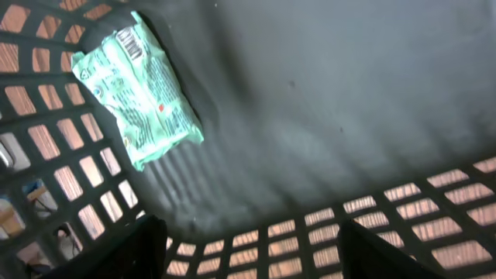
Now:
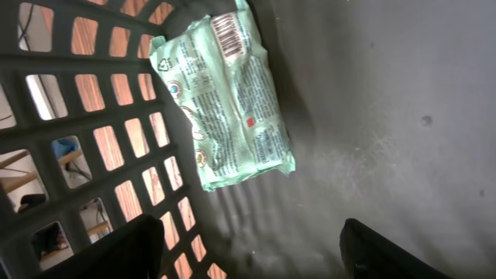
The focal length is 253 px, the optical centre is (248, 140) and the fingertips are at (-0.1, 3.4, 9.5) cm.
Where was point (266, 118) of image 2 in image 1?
[171, 102]
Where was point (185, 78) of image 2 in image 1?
[104, 82]
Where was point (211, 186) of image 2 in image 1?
[139, 163]
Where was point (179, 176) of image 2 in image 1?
[116, 163]
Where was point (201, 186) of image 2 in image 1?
[133, 167]
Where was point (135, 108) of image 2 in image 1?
[65, 110]
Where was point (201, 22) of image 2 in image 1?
[109, 36]
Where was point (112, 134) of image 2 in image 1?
[46, 132]
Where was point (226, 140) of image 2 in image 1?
[145, 125]
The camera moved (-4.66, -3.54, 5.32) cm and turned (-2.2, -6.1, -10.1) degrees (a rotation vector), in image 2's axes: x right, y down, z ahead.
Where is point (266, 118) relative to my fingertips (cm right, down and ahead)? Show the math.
In image 1: (171, 102)
Lens distortion: small
Without the rotation = (171, 102) rotated by (2.2, 6.1, 10.1) degrees = (208, 83)
Shift in x = 208 - 266 = -58 px
Pixels from centre = 208 - 248 = -40 px
Depth = (focal length * move right - pixels from centre * move ahead) / shift = (253 * (-4.66) - (-40) * 5.32) / (-58) = (-1178.98 - (-212.8)) / (-58) = -966.18 / (-58) = 16.7 cm
Right of the camera = (x - centre x) * depth / focal length = (266 - 248) * 16.7 / 253 = 1.2 cm
Down from the camera = (y - centre y) * depth / focal length = (118 - 140) * 16.7 / 253 = -1.5 cm
From the fingertips = (right, down, depth) - fingertips = (1.2, -1.5, 16.7) - (-0.1, 3.4, 9.5) = (1.3, -4.9, 7.2) cm
Would closing now pinch that exact spot? no
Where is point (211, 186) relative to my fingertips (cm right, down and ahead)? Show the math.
In image 1: (139, 163)
Lens distortion: small
Without the rotation = (139, 163) rotated by (2.2, 6.1, 10.1) degrees = (168, 136)
Shift in y = 136 - 186 = -50 px
Pixels from centre = 136 - 140 = -4 px
Depth = (focal length * move down - pixels from centre * move ahead) / shift = (253 * (-3.54) - (-4) * 5.32) / (-50) = (-895.62 - (-21.28)) / (-50) = -874.34 / (-50) = 17.5 cm
Right of the camera = (x - centre x) * depth / focal length = (211 - 248) * 17.5 / 253 = -2.6 cm
Down from the camera = (y - centre y) * depth / focal length = (186 - 140) * 17.5 / 253 = 3.2 cm
From the fingertips = (right, down, depth) - fingertips = (-2.6, 3.2, 17.5) - (-0.1, 3.4, 9.5) = (-2.5, -0.2, 8.0) cm
Would closing now pinch that exact spot? no
